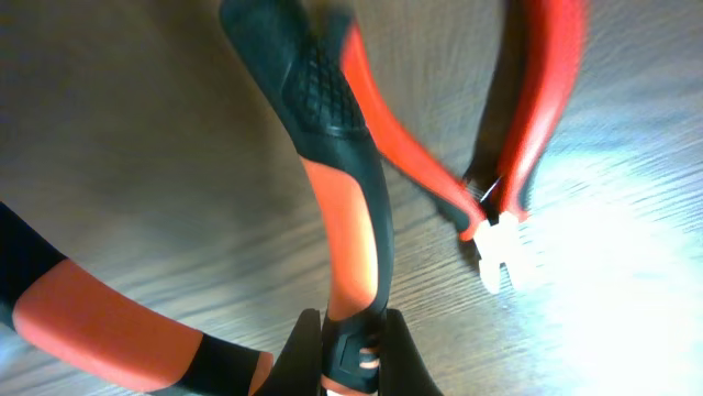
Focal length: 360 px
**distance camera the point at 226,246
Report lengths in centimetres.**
Approximately 13.6 centimetres.

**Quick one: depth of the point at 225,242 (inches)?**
Approximately 5.3 inches.

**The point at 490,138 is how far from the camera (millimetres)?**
Approximately 119 millimetres.

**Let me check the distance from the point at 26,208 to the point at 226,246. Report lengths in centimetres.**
Approximately 7.5 centimetres.

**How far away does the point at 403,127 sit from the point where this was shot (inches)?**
Approximately 4.7 inches.

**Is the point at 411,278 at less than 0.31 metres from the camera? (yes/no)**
Yes.

